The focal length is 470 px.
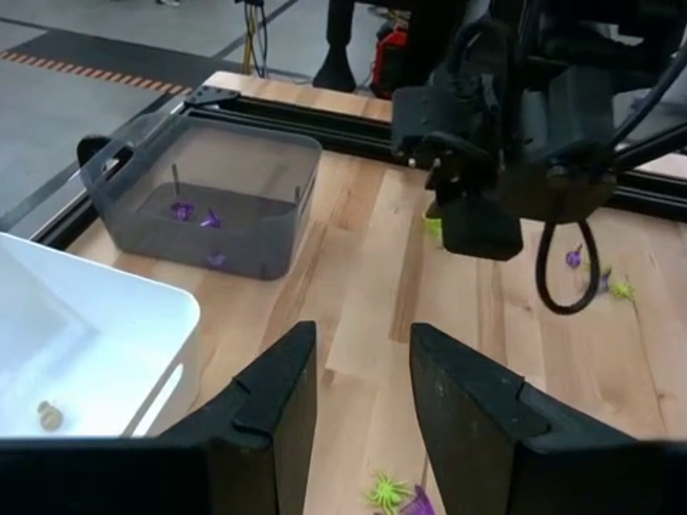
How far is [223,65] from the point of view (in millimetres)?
2838

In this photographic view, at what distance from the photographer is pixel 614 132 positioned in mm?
229

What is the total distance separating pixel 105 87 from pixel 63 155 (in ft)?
2.268

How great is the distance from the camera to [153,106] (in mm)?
2382

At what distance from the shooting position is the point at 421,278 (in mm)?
451

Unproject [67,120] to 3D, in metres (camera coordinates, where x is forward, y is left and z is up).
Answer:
(2.206, 1.353, 0.671)

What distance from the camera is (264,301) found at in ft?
1.342

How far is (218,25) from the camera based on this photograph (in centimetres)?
334.8

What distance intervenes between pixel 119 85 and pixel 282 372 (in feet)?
9.588

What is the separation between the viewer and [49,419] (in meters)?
0.298

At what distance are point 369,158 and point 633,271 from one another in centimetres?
32.1

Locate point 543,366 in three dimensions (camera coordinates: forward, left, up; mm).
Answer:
(388, -165, -91)

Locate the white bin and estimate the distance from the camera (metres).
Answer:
(19, 351), 0.338 metres

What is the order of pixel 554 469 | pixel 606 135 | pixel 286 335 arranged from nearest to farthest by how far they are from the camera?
pixel 554 469
pixel 286 335
pixel 606 135

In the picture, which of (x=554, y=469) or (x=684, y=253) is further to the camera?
(x=684, y=253)

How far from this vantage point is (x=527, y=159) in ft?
0.837

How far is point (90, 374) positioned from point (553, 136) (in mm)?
344

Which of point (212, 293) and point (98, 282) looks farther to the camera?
point (212, 293)
